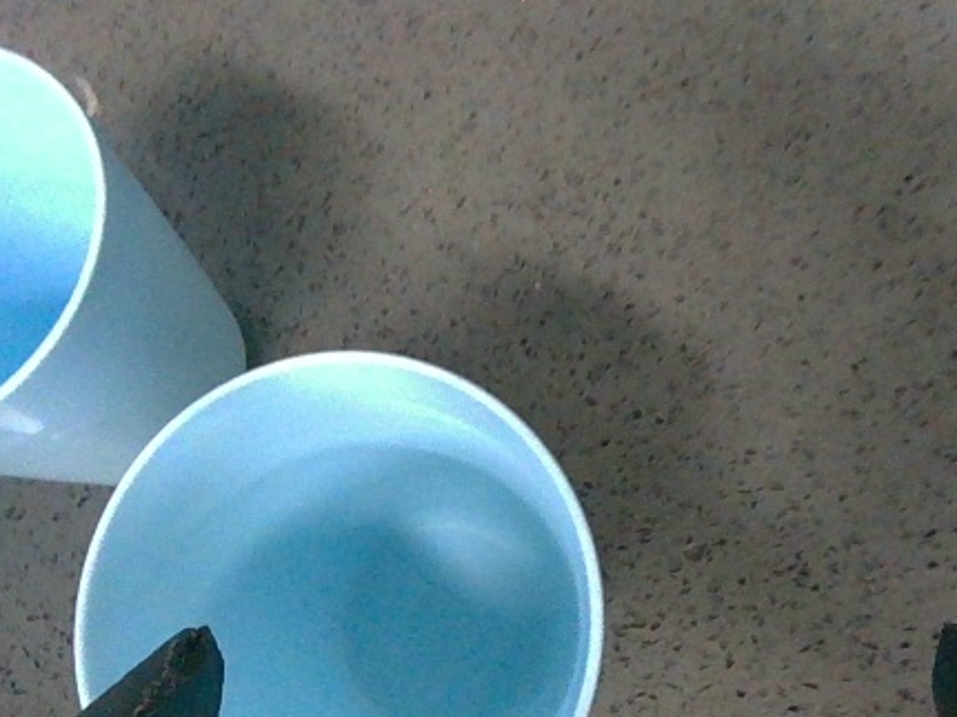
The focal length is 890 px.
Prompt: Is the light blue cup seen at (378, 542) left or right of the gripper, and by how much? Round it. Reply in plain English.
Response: My estimate is 3 cm left.

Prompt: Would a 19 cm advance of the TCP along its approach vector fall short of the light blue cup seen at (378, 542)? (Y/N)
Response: N

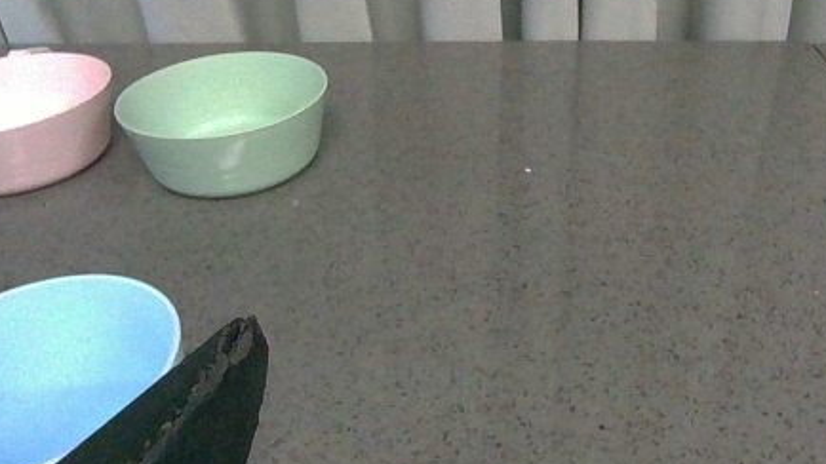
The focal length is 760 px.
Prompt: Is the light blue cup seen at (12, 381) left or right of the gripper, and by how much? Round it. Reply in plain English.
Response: My estimate is 16 cm left.

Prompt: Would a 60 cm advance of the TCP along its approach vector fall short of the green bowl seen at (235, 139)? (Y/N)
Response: N

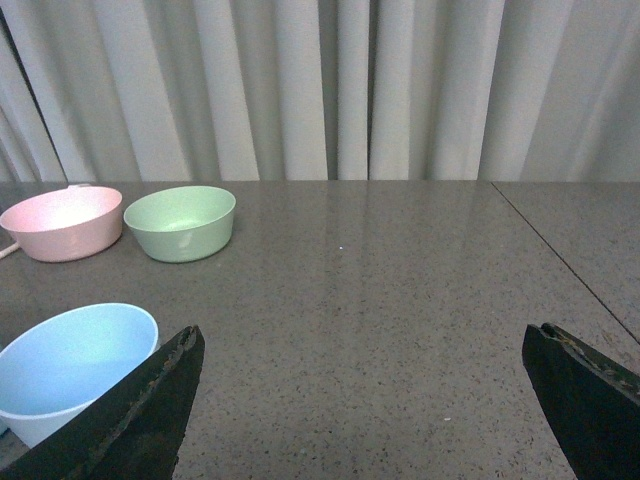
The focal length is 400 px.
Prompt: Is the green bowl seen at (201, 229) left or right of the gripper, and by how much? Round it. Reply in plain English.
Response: My estimate is 13 cm left.

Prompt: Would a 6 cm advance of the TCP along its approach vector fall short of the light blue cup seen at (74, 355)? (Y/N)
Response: Y

